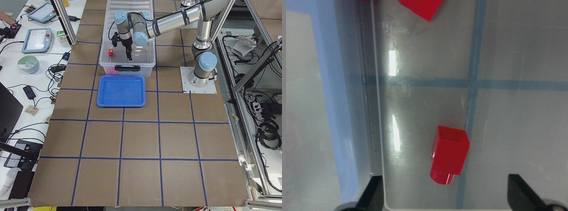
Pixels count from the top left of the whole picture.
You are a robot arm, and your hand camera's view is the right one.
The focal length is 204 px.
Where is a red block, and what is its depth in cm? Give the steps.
Location: (450, 154)
Edges: (442, 184), (455, 128)
Apparent span = sqrt((455 - 442)^2 + (184 - 128)^2) = 57 px
True span: about 6.0 cm
Depth = focal length * true span / apparent span = 204 * 6.0 / 57 = 21.5 cm
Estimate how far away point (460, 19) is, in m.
0.188
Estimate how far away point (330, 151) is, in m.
0.160
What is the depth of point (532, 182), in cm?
25.6
